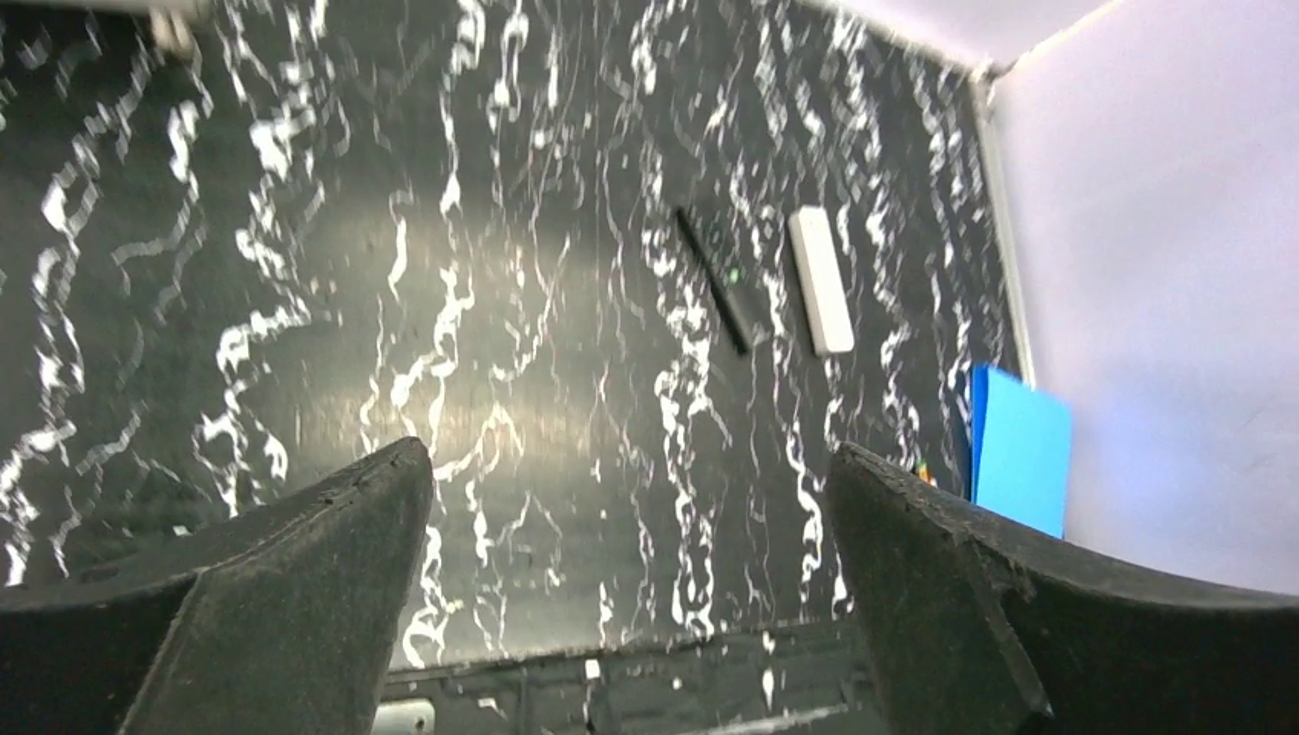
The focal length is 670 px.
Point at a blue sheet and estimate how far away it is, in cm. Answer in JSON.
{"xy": [1020, 421], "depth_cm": 77.8}
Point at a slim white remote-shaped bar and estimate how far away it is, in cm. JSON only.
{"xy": [809, 222], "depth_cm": 67.5}
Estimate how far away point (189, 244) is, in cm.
42.3
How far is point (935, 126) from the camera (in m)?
0.863
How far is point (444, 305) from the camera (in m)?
0.496
